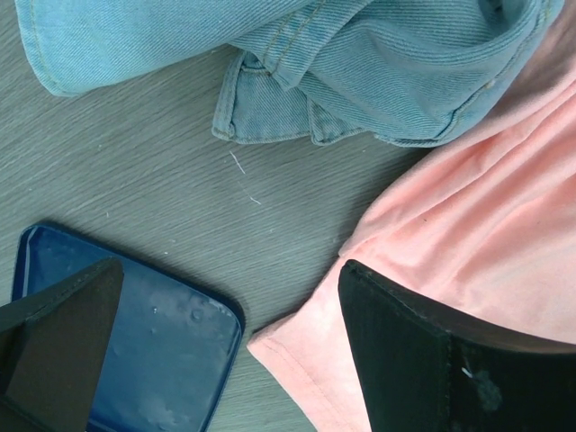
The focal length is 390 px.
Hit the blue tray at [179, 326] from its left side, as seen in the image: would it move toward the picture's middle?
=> yes
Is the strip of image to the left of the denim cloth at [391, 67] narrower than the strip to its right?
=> no
